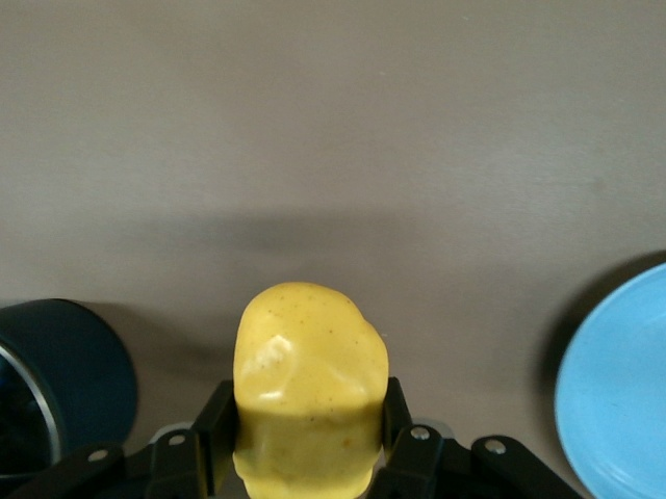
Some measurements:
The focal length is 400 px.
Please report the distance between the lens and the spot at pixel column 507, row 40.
roughly 26.5 centimeters
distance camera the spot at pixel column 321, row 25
roughly 28.5 centimeters
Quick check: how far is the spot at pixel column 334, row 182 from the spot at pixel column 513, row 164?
roughly 12.4 centimeters
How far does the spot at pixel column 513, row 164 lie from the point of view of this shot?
roughly 27.3 centimeters
